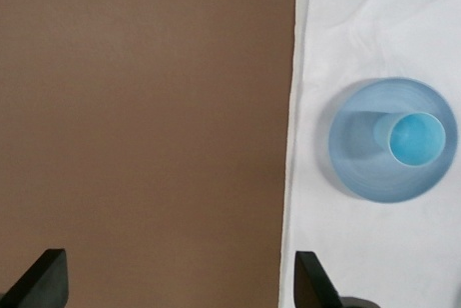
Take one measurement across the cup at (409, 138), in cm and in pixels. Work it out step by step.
True size ≈ 7.7 cm
Opposite edges: (409, 113), (409, 165)
Size in pixels = 165 − 113 = 52 px
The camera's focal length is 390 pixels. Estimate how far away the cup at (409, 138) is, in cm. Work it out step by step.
Distance from the camera = focal length × true size / size in pixels = 390 × 7.7 / 52 = 57.8 cm
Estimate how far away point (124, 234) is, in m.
0.663
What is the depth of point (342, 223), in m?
0.635
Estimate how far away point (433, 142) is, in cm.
54.6
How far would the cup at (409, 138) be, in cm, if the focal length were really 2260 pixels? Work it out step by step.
Distance from the camera = focal length × true size / size in pixels = 2260 × 7.7 / 52 = 334.7 cm
